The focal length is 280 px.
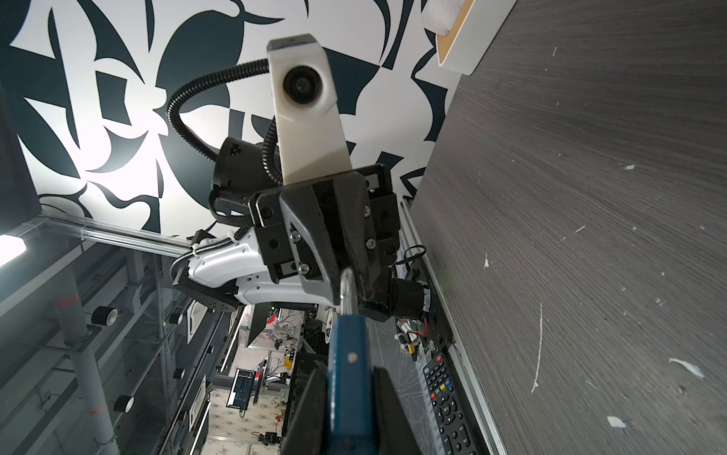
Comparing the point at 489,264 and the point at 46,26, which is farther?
the point at 46,26

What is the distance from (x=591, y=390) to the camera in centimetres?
23.0

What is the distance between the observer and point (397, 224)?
0.214 m

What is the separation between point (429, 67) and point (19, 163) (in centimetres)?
98.7

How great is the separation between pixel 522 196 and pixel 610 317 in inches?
5.85

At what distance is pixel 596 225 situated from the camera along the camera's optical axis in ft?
0.819

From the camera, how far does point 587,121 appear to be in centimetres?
27.6

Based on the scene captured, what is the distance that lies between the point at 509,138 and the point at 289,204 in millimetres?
340

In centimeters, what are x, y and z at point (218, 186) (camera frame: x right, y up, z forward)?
(-12.7, 3.3, 24.0)

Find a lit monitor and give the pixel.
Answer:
[244, 392]

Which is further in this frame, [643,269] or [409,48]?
[409,48]

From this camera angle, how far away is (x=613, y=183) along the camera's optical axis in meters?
0.243

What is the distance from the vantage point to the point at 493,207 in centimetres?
38.5

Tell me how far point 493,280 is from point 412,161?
418mm

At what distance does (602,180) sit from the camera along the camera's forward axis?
25.2 centimetres

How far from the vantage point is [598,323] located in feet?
0.767

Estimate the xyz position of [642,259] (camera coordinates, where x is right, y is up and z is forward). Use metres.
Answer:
(0.199, -0.021, 0.213)

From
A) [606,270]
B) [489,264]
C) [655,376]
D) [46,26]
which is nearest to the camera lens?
[655,376]
